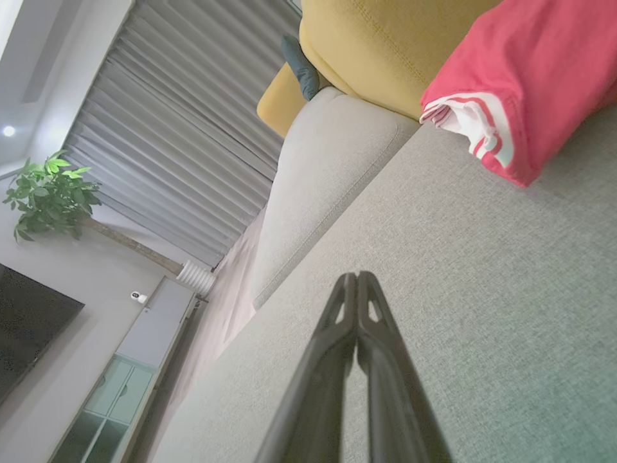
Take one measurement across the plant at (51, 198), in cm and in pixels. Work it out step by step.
True span: about 72.6 cm
Opposite edges: (49, 156), (53, 233)
Span in pixels = sqrt((53 - 49)^2 + (233 - 156)^2) = 77 px
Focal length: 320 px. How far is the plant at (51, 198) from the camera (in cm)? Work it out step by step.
Distance = focal length * true span / span in pixels = 320 * 72.6 / 77 = 301.7 cm
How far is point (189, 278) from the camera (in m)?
3.456
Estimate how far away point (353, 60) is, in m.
0.702
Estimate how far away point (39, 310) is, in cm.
227.2
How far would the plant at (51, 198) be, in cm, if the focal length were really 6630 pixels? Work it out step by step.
Distance = focal length * true span / span in pixels = 6630 * 72.6 / 77 = 6251.1 cm
